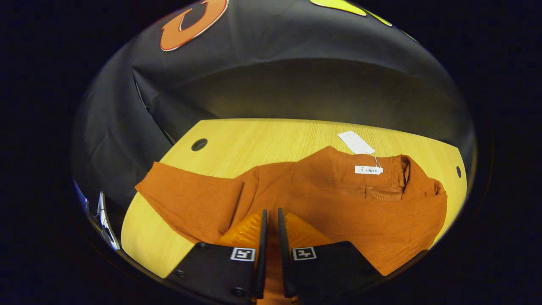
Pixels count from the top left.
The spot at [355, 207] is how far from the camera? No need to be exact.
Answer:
0.15 m.
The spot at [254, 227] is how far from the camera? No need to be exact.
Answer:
0.11 m.
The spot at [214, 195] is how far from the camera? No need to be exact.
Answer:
0.21 m.
